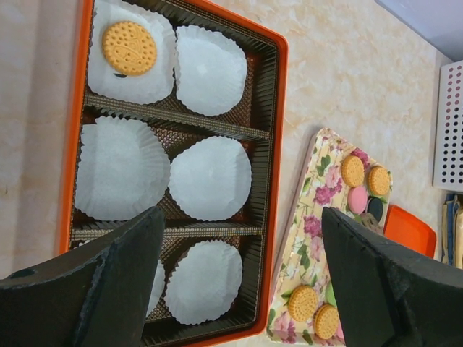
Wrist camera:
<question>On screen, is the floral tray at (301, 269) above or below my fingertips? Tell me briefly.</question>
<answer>The floral tray at (301, 269) appears below the fingertips in the picture.</answer>
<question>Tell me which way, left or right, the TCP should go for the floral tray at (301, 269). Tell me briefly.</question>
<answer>Right, no doubt.</answer>
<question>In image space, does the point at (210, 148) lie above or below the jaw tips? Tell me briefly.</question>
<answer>In the picture, the point at (210, 148) is above the jaw tips.</answer>
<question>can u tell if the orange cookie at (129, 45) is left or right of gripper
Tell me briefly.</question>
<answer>From what I can see, left.</answer>
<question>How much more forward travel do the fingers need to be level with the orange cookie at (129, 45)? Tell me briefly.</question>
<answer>19.2 cm from the fingertips.</answer>
